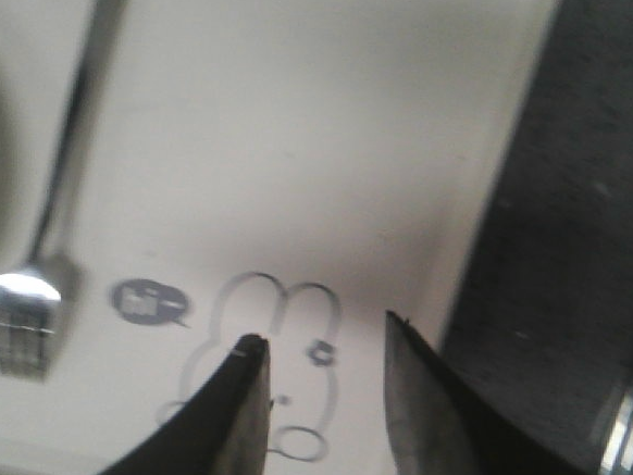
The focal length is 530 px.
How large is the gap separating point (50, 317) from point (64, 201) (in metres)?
0.045

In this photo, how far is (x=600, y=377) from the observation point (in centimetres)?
21.7

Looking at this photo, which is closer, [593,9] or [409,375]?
[409,375]

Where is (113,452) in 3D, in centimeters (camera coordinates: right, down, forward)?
(-8.0, 8.5, 21.7)

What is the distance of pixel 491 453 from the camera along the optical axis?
7.0cm

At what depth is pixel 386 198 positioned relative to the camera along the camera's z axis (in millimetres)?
209

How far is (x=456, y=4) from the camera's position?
20.2 centimetres

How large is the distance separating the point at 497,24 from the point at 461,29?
0.014m

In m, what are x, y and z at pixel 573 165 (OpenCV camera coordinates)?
(0.101, -0.028, 0.209)

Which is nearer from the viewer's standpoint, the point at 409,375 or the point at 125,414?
the point at 409,375

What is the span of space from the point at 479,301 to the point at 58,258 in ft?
0.542

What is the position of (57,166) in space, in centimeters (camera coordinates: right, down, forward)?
(-9.9, -2.7, 20.5)

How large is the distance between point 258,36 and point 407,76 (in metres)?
0.059

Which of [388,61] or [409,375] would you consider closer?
[409,375]

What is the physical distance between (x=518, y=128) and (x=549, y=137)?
1.3 centimetres

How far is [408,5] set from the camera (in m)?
0.202

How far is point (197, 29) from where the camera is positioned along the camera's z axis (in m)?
0.202

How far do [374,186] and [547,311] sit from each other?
8.5 cm

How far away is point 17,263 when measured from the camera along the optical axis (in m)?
0.209

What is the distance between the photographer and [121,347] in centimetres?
21.3

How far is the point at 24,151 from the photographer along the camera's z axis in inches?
8.08
